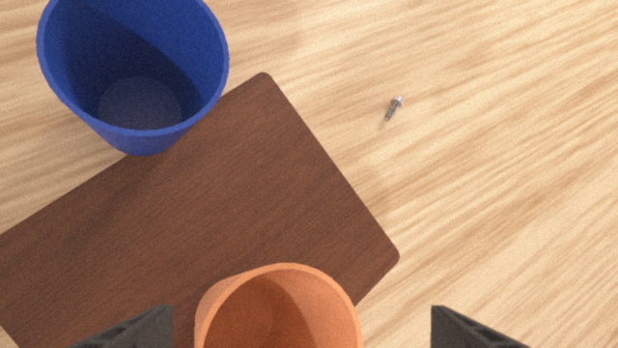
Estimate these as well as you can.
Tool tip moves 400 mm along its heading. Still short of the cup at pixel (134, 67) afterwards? no
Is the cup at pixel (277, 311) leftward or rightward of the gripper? left
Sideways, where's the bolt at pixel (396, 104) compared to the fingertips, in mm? right: 86 mm
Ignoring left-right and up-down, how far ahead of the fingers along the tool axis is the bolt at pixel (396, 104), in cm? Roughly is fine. about 26 cm
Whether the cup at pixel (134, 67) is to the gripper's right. no
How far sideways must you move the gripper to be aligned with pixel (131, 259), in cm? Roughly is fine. left: 12 cm
